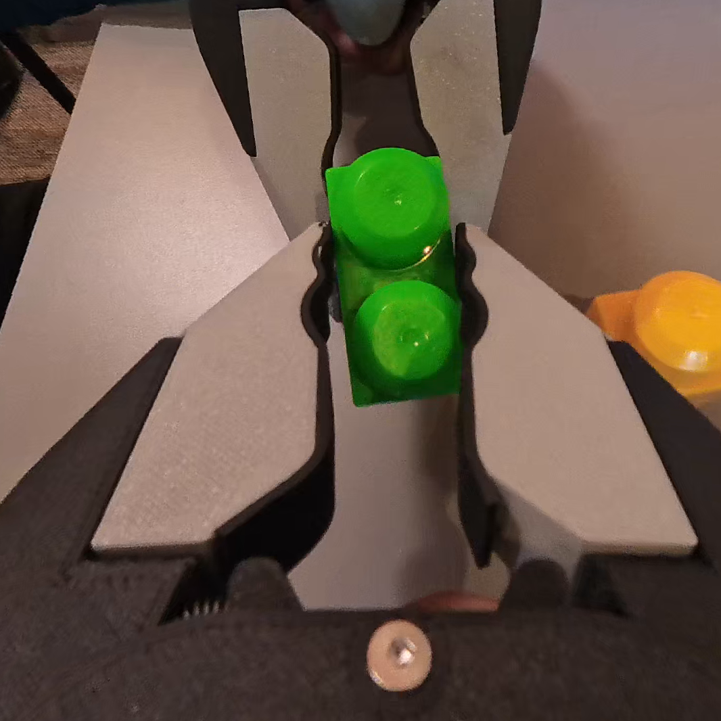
How much more remote from the camera is the spot at (99, 53) than the spot at (439, 234) in centimetres? Just the number.
13.5
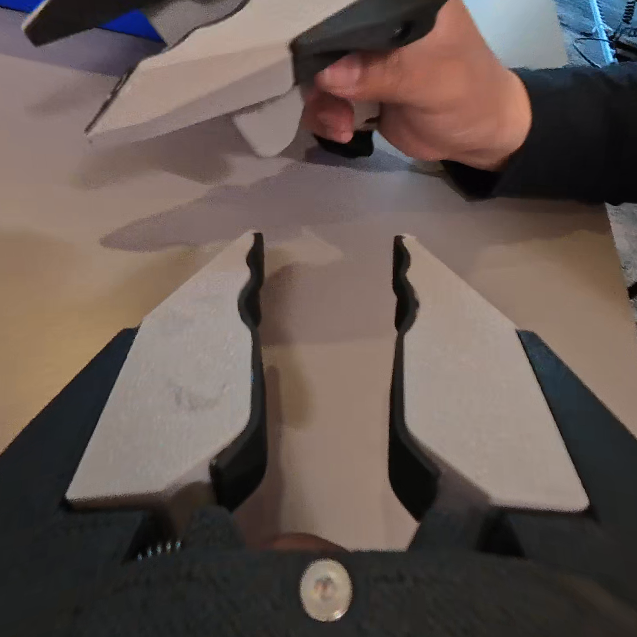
How much more remote from the camera is the spot at (32, 144) than the spot at (505, 508) in centimetres? Just the number.
15.6
